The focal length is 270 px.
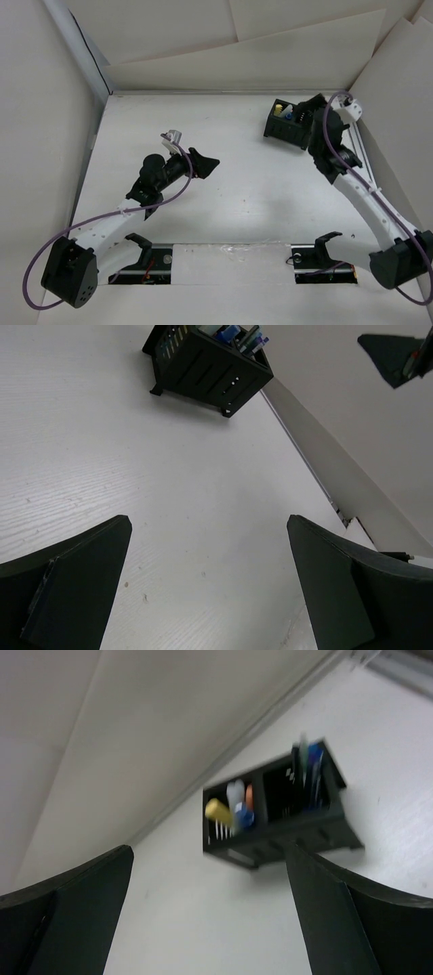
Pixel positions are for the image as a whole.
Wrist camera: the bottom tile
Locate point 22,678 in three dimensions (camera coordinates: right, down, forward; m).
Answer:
(-0.284, -0.197, 0.384)

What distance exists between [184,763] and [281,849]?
0.341m

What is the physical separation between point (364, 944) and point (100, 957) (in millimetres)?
99

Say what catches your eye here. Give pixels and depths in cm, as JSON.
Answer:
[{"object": "yellow-capped marker", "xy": [218, 811], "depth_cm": 37.5}]

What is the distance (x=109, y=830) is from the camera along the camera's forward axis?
680 millimetres

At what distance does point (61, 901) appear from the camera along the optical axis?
0.269ft

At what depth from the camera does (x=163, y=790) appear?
25.53 inches

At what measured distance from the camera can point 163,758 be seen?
582 millimetres

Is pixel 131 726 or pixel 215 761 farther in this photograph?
pixel 215 761

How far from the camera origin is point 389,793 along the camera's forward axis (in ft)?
1.238

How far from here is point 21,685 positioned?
389 mm

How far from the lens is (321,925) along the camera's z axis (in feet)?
0.325

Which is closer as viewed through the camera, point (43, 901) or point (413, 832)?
point (43, 901)

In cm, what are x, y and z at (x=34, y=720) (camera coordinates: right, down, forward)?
(-29.7, -15.3, 42.9)

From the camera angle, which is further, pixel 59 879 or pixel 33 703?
pixel 33 703

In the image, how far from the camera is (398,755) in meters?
0.387

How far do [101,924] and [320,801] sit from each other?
278 millimetres

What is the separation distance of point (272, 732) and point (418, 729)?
0.245 m
